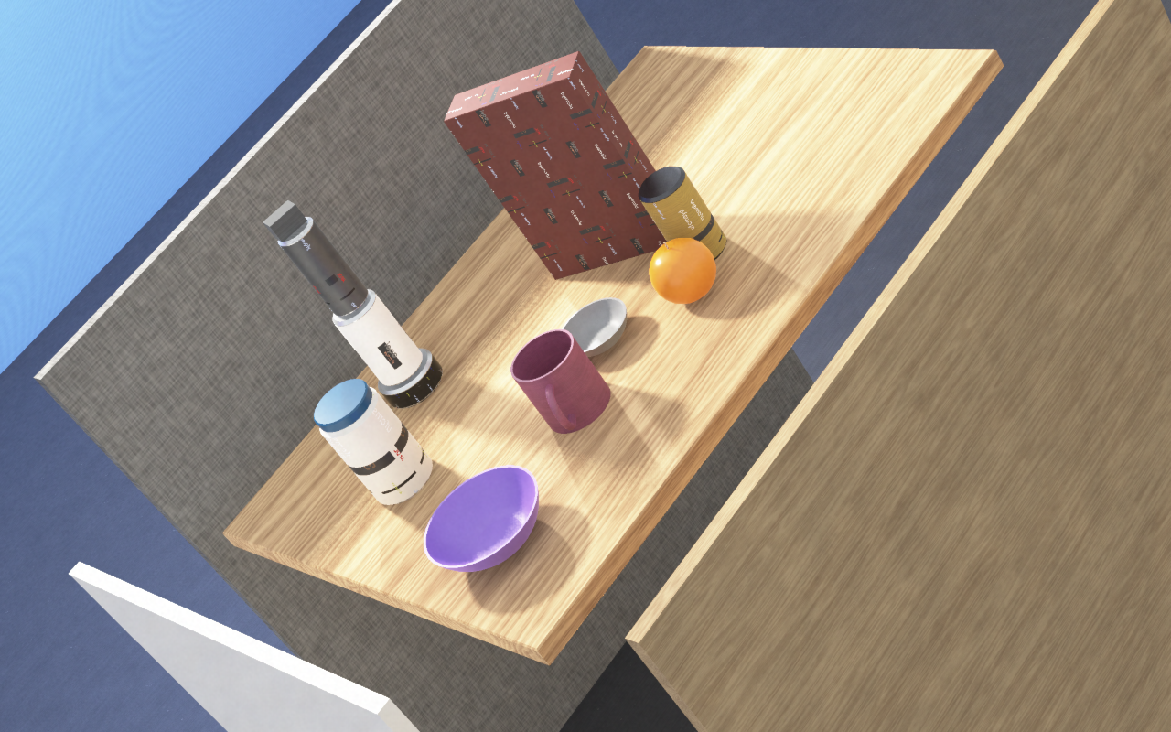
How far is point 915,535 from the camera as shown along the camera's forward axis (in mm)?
2121

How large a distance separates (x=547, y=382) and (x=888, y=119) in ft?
1.888

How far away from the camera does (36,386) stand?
5176 mm

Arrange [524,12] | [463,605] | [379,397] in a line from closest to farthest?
1. [463,605]
2. [379,397]
3. [524,12]

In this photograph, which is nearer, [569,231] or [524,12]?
[569,231]

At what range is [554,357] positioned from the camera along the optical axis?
242.6cm

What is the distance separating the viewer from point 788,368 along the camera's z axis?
137.09 inches

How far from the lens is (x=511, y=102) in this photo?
246.2 centimetres

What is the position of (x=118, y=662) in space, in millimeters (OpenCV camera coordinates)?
(-954, 604, 4049)

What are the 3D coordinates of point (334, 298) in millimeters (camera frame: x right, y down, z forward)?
(-320, -86, 2524)

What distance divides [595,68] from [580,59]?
0.662 metres

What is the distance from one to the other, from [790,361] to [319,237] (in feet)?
4.018

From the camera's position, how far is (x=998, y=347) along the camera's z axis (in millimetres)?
2173

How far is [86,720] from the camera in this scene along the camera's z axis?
155.80 inches

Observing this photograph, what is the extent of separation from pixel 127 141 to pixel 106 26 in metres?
0.317

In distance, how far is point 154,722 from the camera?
12.581 ft

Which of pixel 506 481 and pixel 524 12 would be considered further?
pixel 524 12
